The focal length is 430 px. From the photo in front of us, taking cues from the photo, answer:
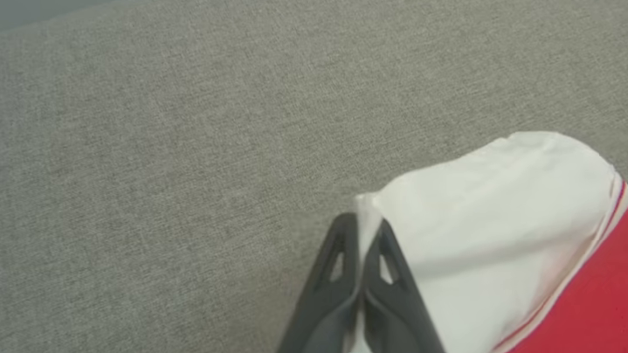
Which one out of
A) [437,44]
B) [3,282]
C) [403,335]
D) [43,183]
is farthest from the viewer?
[437,44]

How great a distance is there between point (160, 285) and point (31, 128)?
10.4 centimetres

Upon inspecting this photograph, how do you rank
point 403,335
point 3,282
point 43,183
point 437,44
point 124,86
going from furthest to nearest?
point 437,44, point 124,86, point 43,183, point 3,282, point 403,335

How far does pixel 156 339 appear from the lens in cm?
17.0

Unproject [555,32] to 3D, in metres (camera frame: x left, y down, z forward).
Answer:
(-0.152, -0.091, 0.261)

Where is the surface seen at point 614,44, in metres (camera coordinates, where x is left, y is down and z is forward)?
(-0.191, -0.085, 0.259)

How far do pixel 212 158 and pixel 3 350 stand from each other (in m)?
0.113

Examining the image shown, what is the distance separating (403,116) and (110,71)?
0.155m

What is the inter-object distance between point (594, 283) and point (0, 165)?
279mm

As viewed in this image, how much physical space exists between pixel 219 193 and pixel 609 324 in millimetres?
188

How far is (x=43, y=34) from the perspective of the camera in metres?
0.248

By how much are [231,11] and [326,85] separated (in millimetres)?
79

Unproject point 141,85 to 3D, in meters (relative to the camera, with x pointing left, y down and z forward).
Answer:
(0.088, -0.047, 0.227)

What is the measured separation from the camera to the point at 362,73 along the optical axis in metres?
0.237

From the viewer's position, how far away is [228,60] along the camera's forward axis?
238 millimetres

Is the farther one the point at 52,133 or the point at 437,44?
the point at 437,44

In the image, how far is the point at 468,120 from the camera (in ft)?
0.738

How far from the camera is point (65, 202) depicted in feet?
0.638

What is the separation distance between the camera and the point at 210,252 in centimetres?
18.6

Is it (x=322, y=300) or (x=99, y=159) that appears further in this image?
(x=99, y=159)

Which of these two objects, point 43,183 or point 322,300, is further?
point 43,183

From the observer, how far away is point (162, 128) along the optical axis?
21.4cm

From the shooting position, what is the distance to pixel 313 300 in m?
0.079
